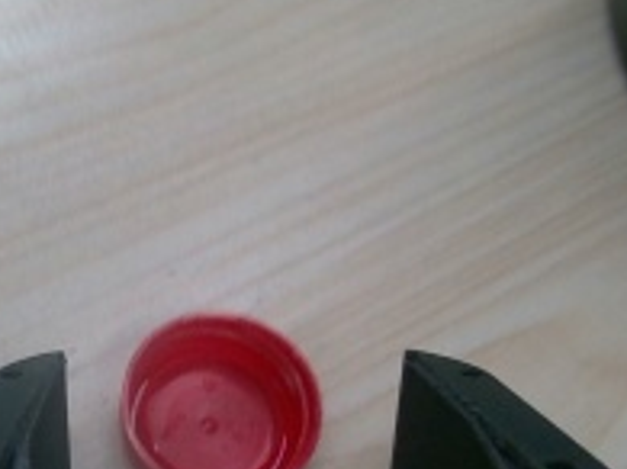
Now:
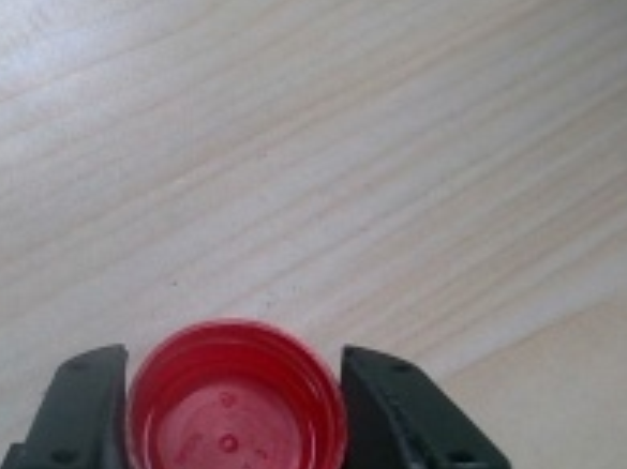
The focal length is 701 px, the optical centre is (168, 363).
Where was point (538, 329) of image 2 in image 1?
[491, 341]
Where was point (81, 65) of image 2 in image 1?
[90, 52]
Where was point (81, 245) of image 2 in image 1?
[87, 229]
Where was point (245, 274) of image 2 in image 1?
[239, 270]
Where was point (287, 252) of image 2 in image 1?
[277, 252]
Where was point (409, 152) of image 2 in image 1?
[389, 170]
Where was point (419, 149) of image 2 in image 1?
[398, 168]
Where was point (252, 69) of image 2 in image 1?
[251, 74]
